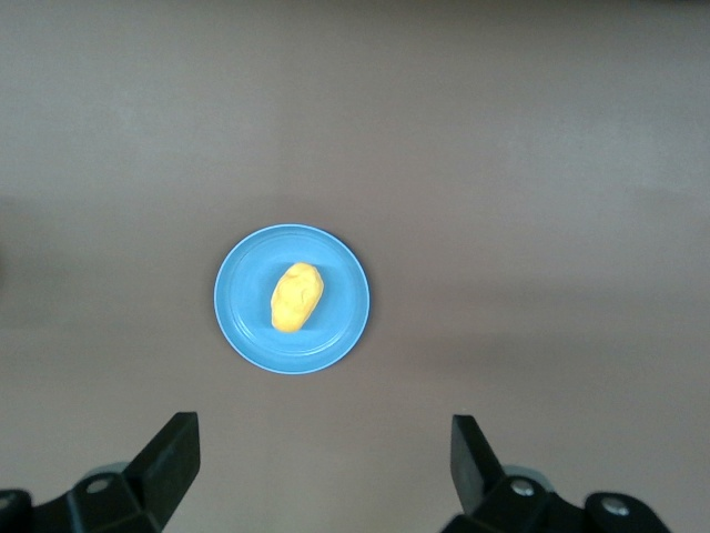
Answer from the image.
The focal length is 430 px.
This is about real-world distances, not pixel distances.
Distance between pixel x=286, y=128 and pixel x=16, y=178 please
13.9 inches.
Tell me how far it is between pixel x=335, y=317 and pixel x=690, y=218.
19.4 inches.
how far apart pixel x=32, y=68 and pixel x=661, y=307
34.5 inches.
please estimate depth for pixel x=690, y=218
22.4 inches.
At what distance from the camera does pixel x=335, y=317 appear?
22.6 inches.
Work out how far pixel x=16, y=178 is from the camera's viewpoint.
21.4 inches.
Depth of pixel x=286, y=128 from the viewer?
21.3 inches.
